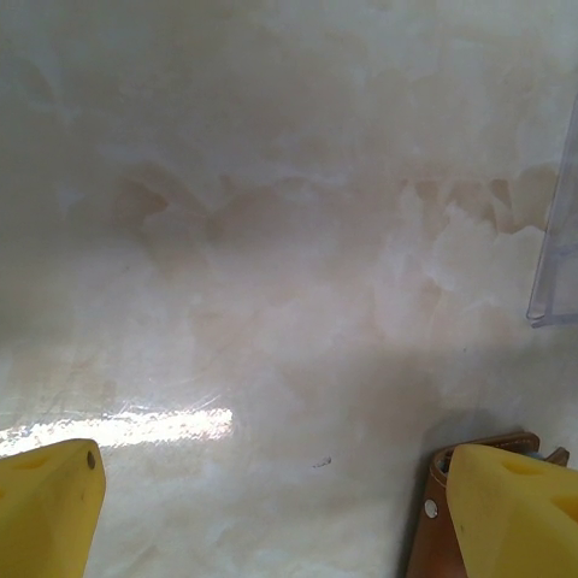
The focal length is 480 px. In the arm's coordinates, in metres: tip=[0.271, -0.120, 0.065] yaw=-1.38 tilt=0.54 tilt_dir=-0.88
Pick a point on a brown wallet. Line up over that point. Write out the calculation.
Brown wallet: at (434, 559)
Going straight down, the gripper lands at: (191, 374)
Gap right in the image ≈ 0.090 m
Gap up in the image ≈ -0.087 m
Image right, in the arm's axes = (cos(yaw), sin(yaw)) = (cos(-1.38), sin(-1.38)) = (0.190, -0.982)
Image up, in the arm's axes = (-sin(yaw), cos(yaw)) = (0.982, 0.190)
Move = gap right * image right + gap up * image up = 0.090 * (0.190, -0.982) + (-0.087) * (0.982, 0.190) = (-0.068, -0.105) m
New position = tip + move = (0.271, -0.120) + (-0.068, -0.105) = (0.203, -0.225) m
Length of the move = sqrt((-0.068)^2 + (-0.105)^2) = 0.125 m
Lined up already (within 0.02 m)? 0.125 >= 0.02, so no
